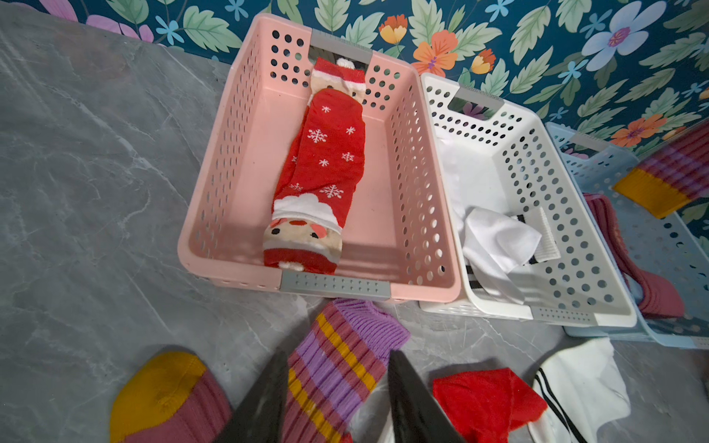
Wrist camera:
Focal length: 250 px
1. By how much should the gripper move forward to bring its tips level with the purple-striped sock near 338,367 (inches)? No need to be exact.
3 inches
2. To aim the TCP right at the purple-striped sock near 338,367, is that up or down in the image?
down
